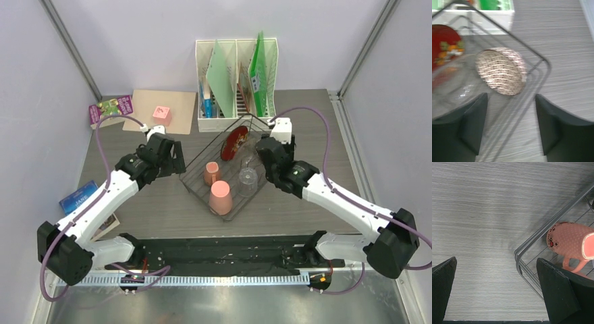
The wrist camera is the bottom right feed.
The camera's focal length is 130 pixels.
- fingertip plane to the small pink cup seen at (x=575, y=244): 5.1 centimetres
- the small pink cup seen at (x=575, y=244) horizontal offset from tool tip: right: 12.3 centimetres
